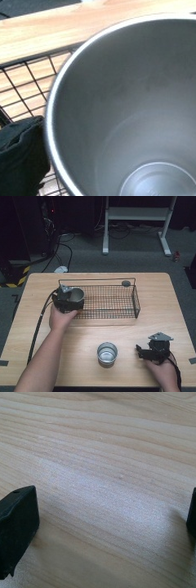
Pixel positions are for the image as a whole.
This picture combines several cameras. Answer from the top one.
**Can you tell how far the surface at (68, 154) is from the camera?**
About 0.079 m.

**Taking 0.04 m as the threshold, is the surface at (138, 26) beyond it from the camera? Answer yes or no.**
Yes.

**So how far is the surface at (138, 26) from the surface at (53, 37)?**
About 0.198 m.

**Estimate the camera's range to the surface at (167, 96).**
About 0.120 m.

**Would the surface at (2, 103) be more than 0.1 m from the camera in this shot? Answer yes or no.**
Yes.

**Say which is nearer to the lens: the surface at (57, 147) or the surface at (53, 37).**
The surface at (57, 147).

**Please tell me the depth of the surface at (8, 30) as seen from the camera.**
About 0.295 m.

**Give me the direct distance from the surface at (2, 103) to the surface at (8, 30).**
About 0.104 m.

